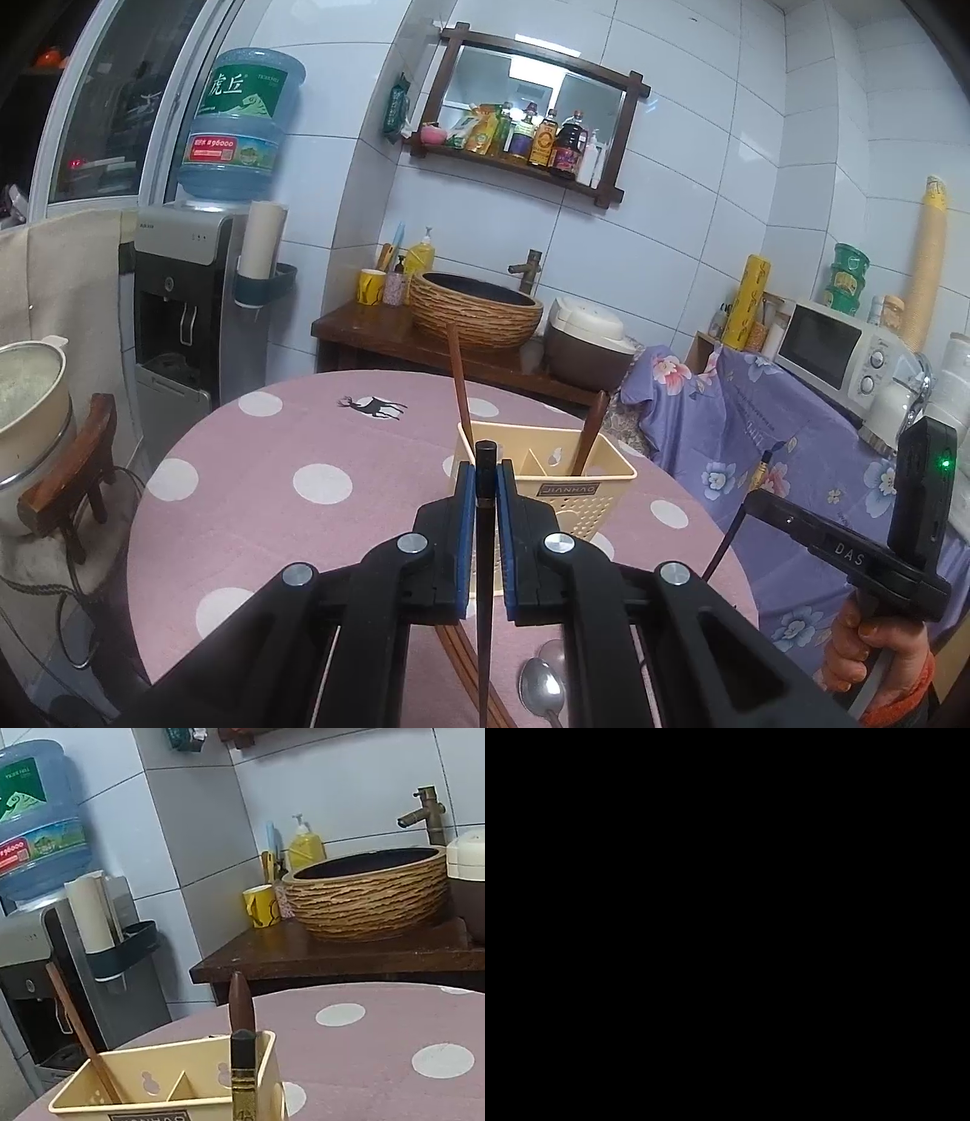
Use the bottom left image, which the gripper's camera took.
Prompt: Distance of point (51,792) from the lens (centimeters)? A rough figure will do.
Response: 98cm

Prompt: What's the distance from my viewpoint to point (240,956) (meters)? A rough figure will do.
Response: 1.03m

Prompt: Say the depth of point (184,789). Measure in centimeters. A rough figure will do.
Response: 112cm

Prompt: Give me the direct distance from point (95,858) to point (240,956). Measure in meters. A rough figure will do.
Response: 0.47m

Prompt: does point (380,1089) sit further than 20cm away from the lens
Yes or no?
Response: Yes

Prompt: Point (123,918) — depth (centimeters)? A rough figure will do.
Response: 111cm

